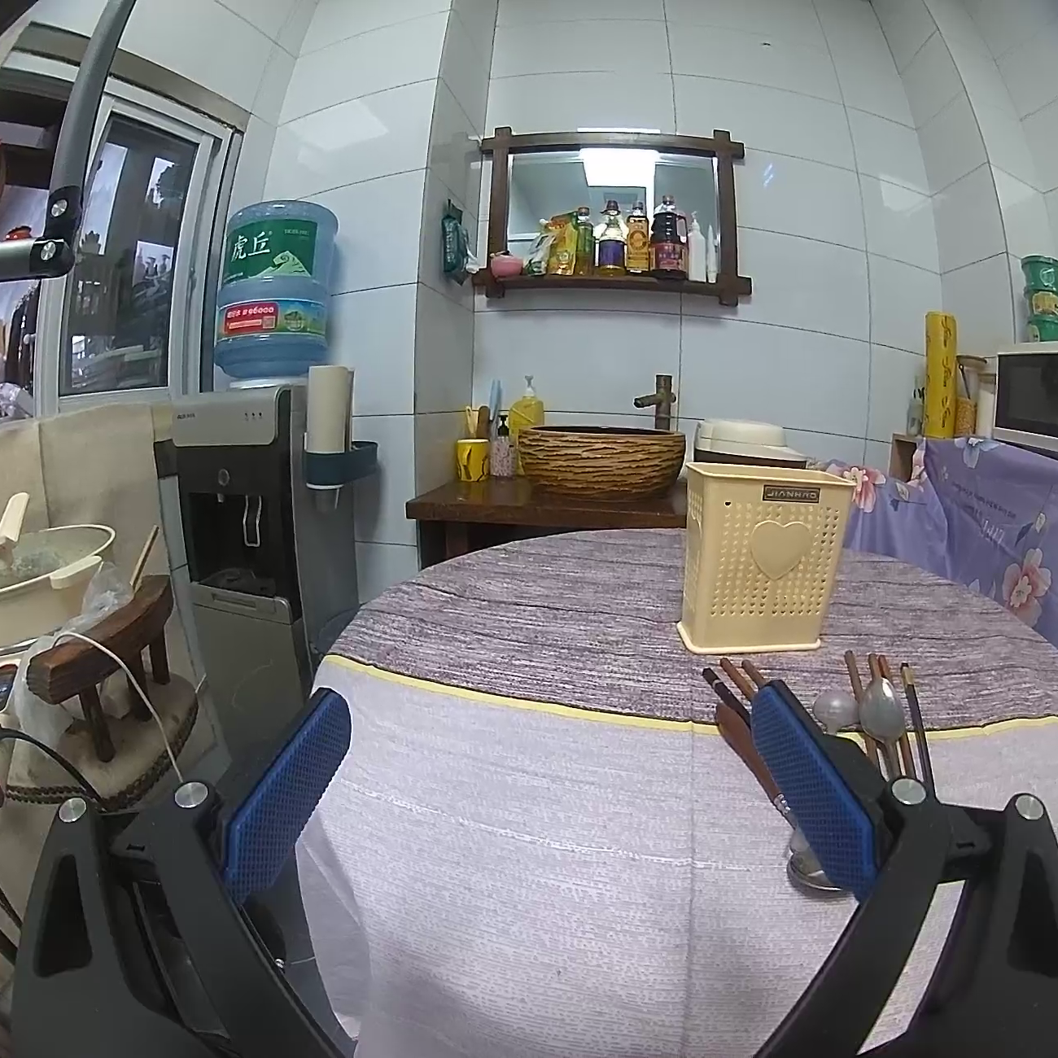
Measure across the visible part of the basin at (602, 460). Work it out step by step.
Real span ≈ 15.0 cm
Edges: (598, 500), (601, 427)
Span in the image = √((601 − 598)² + (500 − 427)²) = 73 px
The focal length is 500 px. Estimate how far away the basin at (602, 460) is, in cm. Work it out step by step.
Distance from the camera = focal length × real span ÷ span in the image = 500 × 15.0 ÷ 73 = 102.7 cm
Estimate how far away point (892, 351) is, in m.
1.182
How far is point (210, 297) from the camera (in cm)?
88.0
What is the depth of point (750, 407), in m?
1.313
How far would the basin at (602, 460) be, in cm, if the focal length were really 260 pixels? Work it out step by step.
Distance from the camera = focal length × real span ÷ span in the image = 260 × 15.0 ÷ 73 = 53.4 cm
